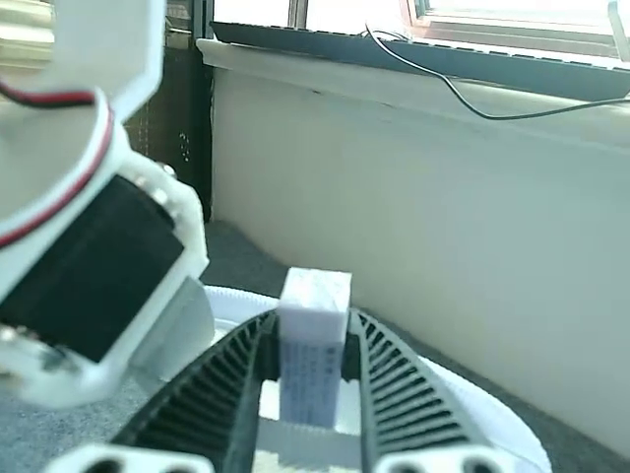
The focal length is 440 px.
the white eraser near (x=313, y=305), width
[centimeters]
1.7
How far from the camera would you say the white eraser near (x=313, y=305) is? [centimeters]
11.3
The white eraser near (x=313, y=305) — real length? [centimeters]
4.6
